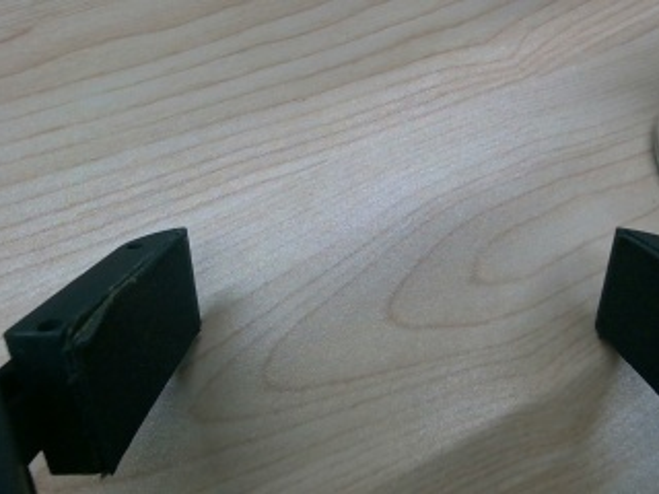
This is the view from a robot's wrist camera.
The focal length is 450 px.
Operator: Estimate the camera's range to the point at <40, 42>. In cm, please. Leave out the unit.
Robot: 17.2
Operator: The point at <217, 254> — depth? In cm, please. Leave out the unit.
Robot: 13.2
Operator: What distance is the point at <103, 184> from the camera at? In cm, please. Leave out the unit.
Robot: 14.3
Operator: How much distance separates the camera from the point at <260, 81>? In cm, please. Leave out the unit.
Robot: 15.7
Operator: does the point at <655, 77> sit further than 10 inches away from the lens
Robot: No.
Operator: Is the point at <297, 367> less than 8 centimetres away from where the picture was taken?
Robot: No.
